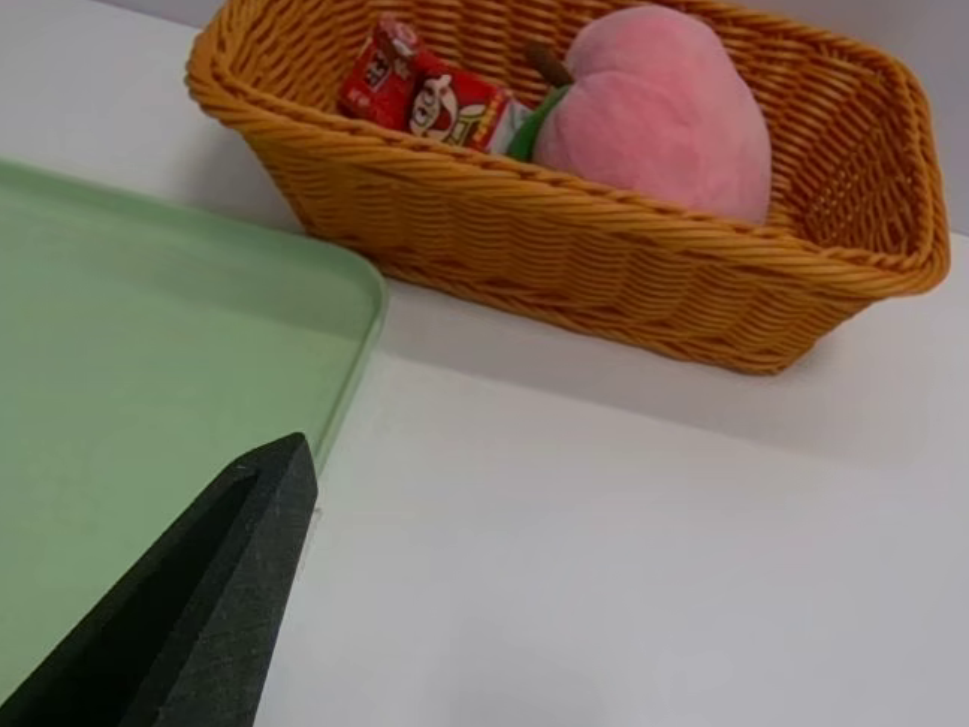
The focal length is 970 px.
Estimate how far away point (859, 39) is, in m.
0.48
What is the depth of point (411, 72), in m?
0.42
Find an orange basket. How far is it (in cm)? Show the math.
Location: (721, 292)
Edge pixels: (197, 40), (948, 249)
Span in pixels = √((948 - 197)² + (249 - 40)²) = 780 px
Actual span ≈ 28.9 cm
Depth = focal length · actual span / span in pixels = 970 · 28.9 / 780 = 35.9 cm
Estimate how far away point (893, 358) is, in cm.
46.4
